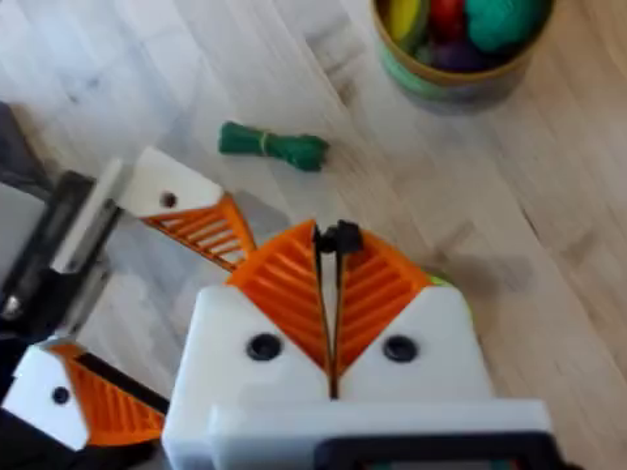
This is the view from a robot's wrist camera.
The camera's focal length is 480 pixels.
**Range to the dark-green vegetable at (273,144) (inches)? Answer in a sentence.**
In camera coordinates, the dark-green vegetable at (273,144) has a depth of 17.4 in.

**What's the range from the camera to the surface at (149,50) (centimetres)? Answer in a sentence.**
From the viewpoint of this photo, the surface at (149,50) is 48.6 cm away.

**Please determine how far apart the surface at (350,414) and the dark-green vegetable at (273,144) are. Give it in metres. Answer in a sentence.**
In the real scene, the surface at (350,414) and the dark-green vegetable at (273,144) are separated by 0.365 m, point to point.

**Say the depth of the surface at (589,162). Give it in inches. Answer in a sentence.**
The camera is separated from the surface at (589,162) by 17.5 in.

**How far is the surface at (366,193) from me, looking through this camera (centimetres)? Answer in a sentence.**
The z-distance from the camera to the surface at (366,193) is 45.7 cm.

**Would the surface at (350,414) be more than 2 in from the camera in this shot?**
Yes.

